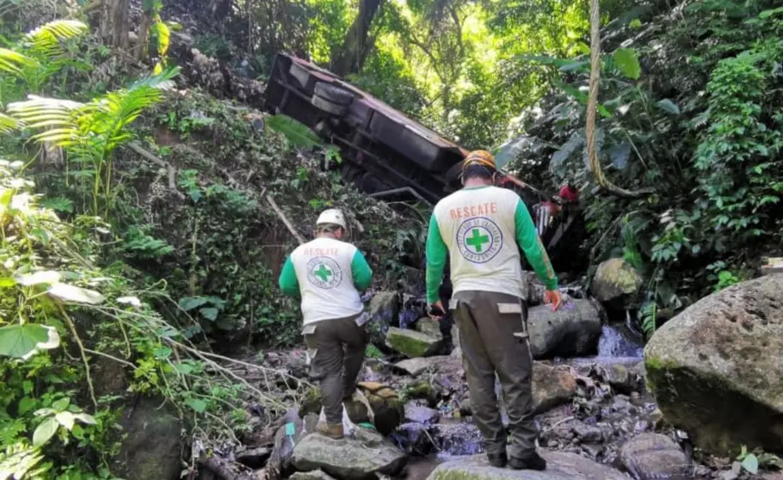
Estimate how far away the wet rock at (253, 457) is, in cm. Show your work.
Edge pixels: (234, 456), (271, 452)
Real size ~ 31.0 cm
Apparent size = sqrt((271 - 234)**2 + (456 - 452)**2) = 37 px
Focal length ~ 540 px
Depth = focal length * real size / apparent size = 540 * 31.0 / 37 = 452.4 cm
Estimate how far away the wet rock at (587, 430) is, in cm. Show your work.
Edge pixels: (571, 428), (604, 439)
Real size ~ 32.5 cm
Apparent size = sqrt((604 - 571)**2 + (439 - 428)**2) = 35 px
Depth = focal length * real size / apparent size = 540 * 32.5 / 35 = 501.4 cm
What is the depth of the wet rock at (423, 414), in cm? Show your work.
Edge pixels: (404, 410), (439, 416)
Real size ~ 37.2 cm
Apparent size = sqrt((439 - 404)**2 + (416 - 410)**2) = 36 px
Depth = focal length * real size / apparent size = 540 * 37.2 / 36 = 558.0 cm
